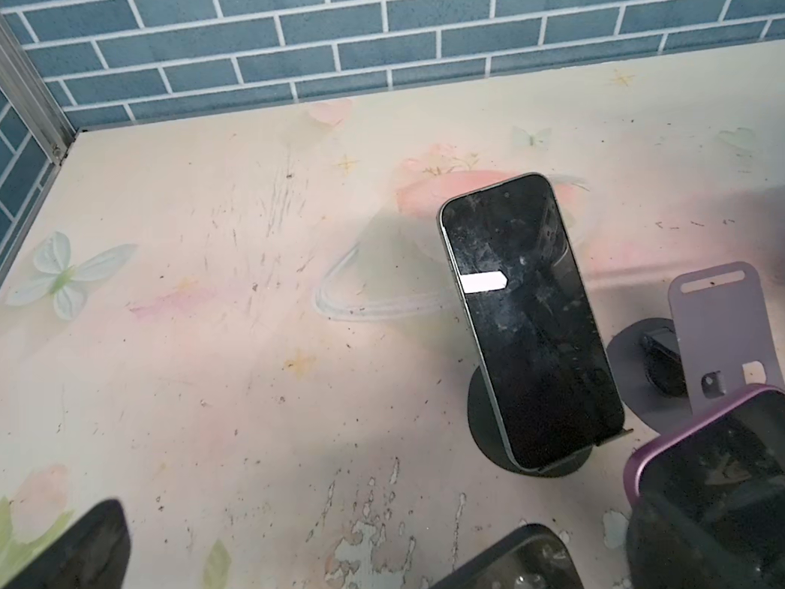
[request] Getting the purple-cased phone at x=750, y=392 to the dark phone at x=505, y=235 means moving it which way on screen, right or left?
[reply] left
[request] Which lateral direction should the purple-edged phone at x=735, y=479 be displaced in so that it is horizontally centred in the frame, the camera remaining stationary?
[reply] left
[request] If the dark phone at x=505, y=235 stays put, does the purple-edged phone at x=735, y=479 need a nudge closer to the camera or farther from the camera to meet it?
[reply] farther
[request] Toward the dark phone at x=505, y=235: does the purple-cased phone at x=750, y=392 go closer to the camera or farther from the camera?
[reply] farther
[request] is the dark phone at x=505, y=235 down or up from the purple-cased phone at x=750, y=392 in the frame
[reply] up
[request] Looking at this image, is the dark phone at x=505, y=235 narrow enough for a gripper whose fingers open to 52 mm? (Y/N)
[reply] N
